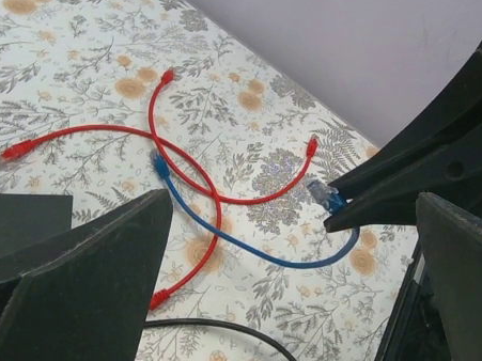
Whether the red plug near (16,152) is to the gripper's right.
Nope
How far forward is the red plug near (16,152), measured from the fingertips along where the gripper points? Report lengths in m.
0.202 m
